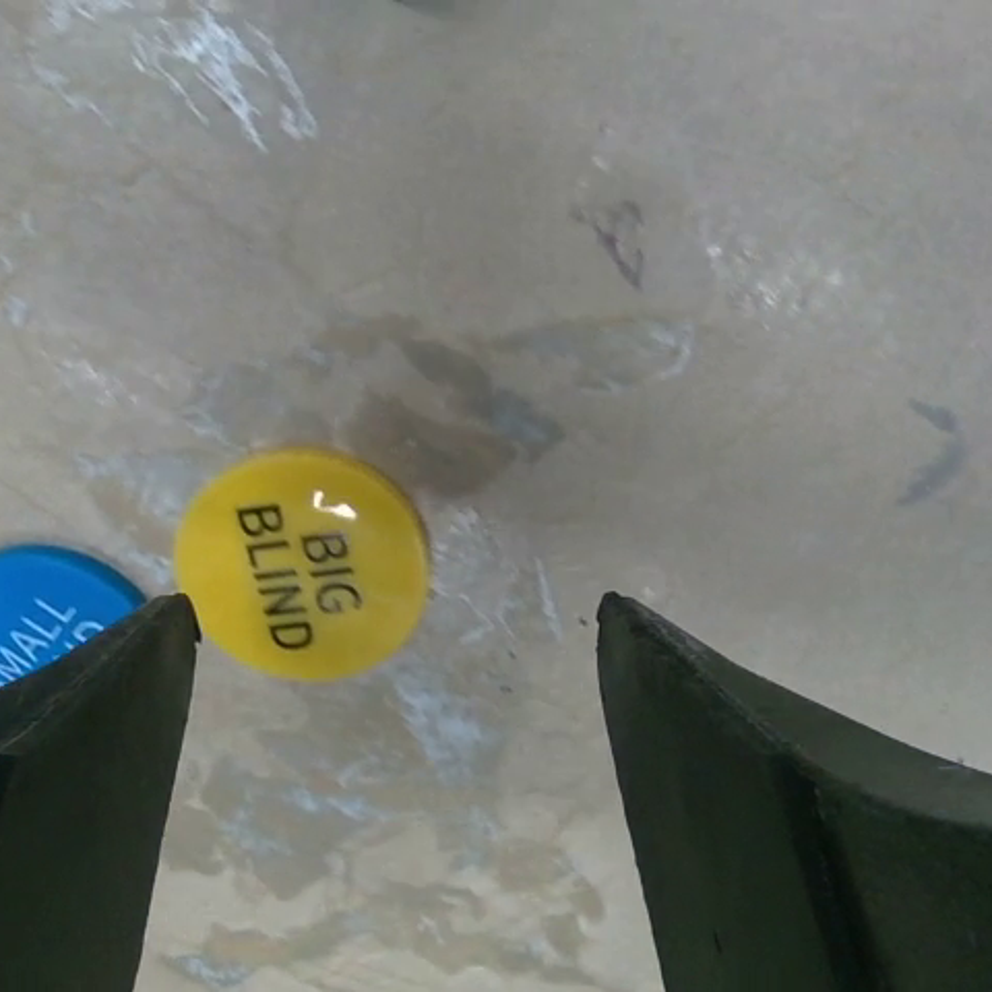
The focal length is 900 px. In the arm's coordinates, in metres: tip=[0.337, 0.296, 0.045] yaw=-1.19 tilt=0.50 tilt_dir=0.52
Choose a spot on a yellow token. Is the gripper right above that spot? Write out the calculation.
Yellow token: at (302, 536)
Going straight down, the gripper lands at: (402, 597)
Gap right in the picture ≈ -0.019 m
Gap up in the picture ≈ 0.013 m
Picture right, in the arm's axes = (cos(yaw), sin(yaw)) = (cos(-1.19), sin(-1.19)) = (0.372, -0.928)
Picture up, in the arm's axes = (-sin(yaw), cos(yaw)) = (0.928, 0.372)
Move = gap right × picture right + gap up × picture up = -0.019 × (0.372, -0.928) + 0.013 × (0.928, 0.372) = (0.005, 0.022) m
Target = tip + move = (0.337, 0.296) + (0.005, 0.022) = (0.342, 0.318) m
Distance to move = √(0.005² + 0.022²) = 0.023 m
Lined up (within 0.02 m)? 0.023 ≥ 0.02, so no
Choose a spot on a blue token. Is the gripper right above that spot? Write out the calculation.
Blue token: at (27, 604)
Going straight down, the gripper lands at: (402, 597)
Gap right in the picture ≈ -0.076 m
Gap up in the picture ≈ -0.004 m
Picture right, in the arm's axes = (cos(yaw), sin(yaw)) = (cos(-1.19), sin(-1.19)) = (0.372, -0.928)
Picture up, in the arm's axes = (-sin(yaw), cos(yaw)) = (0.928, 0.372)
Move = gap right × picture right + gap up × picture up = -0.076 × (0.372, -0.928) + (-0.004) × (0.928, 0.372) = (-0.032, 0.069) m
Target = tip + move = (0.337, 0.296) + (-0.032, 0.069) = (0.305, 0.365) m
Distance to move = √((-0.032)² + 0.069²) = 0.076 m
Lined up (within 0.02 m)? 0.076 ≥ 0.02, so no
